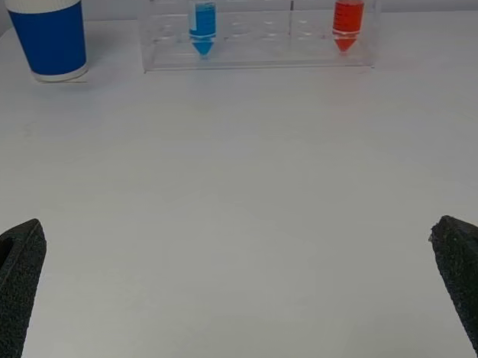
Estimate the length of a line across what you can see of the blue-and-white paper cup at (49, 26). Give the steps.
Real span ≈ 6.3 cm
Endpoints: (16, 30), (82, 24)
Span in pixels = sqrt((82 - 16)^2 + (30 - 24)^2) = 66 px
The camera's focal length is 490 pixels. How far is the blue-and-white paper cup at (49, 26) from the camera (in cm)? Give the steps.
Depth = focal length * real span / span in pixels = 490 * 6.3 / 66 = 46.8 cm
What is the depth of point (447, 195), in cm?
33.9
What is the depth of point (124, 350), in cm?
25.5
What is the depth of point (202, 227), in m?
0.325
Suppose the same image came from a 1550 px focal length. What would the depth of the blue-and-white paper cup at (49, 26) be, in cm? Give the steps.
Depth = focal length * real span / span in pixels = 1550 * 6.3 / 66 = 148.0 cm
